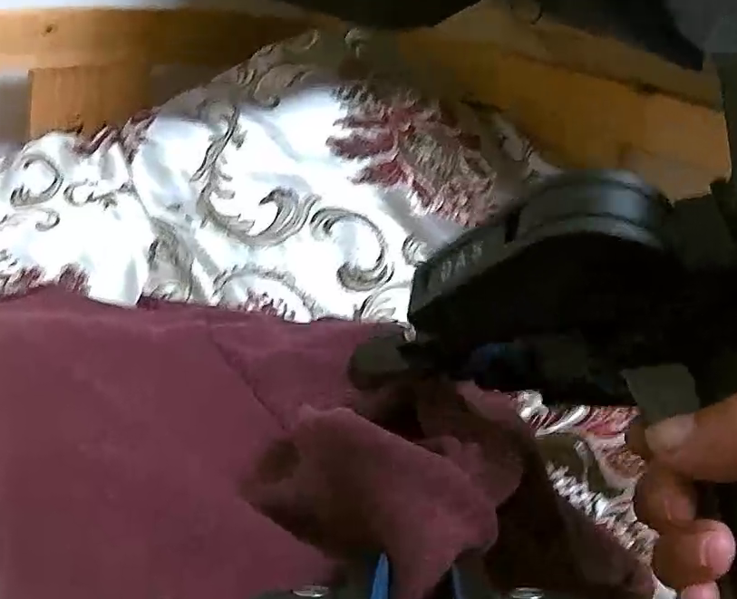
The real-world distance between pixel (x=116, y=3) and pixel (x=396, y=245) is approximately 0.405 m.
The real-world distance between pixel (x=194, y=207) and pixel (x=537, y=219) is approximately 0.344 m.
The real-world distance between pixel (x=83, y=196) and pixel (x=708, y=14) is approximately 0.457 m.
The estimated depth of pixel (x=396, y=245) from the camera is 0.442 m.
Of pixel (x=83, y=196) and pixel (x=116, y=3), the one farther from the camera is pixel (x=116, y=3).
